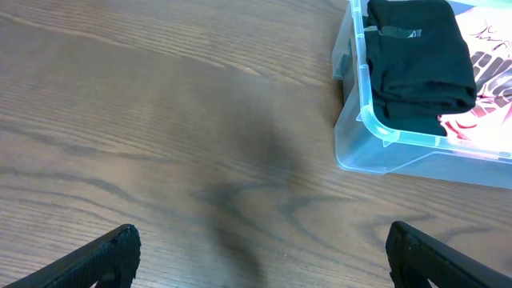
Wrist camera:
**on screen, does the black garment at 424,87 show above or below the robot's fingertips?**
above

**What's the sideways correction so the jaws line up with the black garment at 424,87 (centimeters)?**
18.0 centimeters to the right

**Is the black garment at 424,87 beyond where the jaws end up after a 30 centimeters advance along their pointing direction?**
nope

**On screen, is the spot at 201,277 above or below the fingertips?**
below

